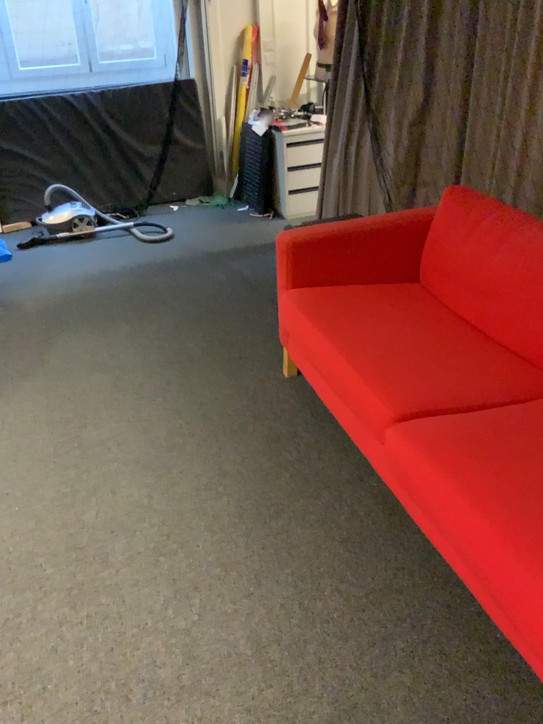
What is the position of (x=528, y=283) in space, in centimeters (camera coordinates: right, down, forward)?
(83, -25, 213)

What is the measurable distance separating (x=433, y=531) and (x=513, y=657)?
0.37 m

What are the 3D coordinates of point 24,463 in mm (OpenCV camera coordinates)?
(-889, 364, 2377)

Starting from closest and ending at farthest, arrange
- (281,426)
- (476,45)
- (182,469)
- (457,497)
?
(457,497) → (182,469) → (281,426) → (476,45)

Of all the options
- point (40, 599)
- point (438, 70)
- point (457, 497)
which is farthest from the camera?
point (438, 70)

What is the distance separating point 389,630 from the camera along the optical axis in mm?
1697

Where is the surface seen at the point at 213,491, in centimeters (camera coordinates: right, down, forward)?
(-19, 43, 221)

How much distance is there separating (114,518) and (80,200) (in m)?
3.39

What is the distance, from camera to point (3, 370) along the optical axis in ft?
9.83

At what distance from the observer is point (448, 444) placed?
171 cm

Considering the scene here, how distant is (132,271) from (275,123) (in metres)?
1.58

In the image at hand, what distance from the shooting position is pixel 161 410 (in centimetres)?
264

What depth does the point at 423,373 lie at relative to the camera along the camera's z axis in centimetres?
202

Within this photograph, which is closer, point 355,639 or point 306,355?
point 355,639

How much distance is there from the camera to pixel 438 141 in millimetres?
3171

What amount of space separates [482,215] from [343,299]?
1.91ft

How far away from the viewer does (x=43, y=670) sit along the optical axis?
5.38 feet

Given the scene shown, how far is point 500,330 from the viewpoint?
2203 millimetres

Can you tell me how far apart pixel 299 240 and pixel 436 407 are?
0.93m

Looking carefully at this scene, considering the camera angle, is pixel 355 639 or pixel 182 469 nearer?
pixel 355 639

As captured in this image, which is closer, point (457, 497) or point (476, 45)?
point (457, 497)

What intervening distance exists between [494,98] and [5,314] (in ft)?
8.63

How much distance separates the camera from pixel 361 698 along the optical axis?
1.54 meters
